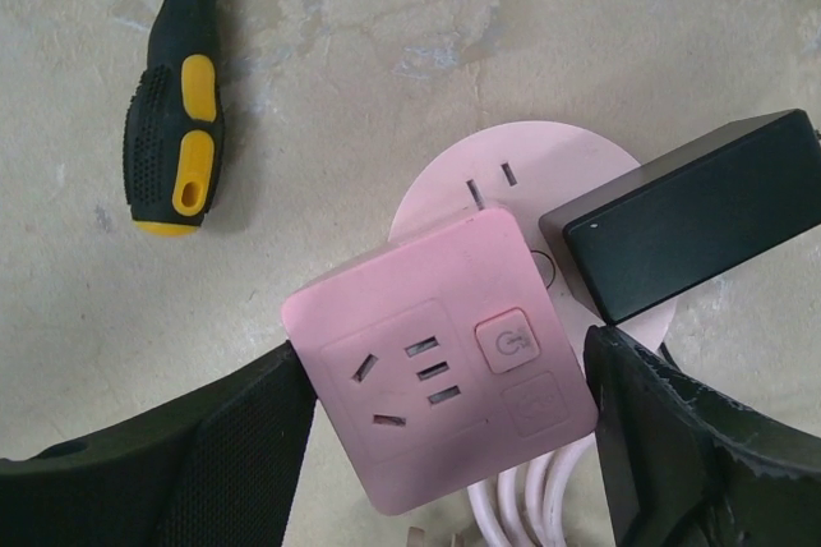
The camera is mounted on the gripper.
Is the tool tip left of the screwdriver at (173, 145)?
Nope
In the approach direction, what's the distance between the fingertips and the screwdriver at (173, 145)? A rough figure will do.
6 cm
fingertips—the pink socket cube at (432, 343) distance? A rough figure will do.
3 cm
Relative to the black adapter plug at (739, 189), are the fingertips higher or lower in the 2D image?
Lower
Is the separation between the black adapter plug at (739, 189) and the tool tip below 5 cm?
Nope
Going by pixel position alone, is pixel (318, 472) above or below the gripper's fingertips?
Below
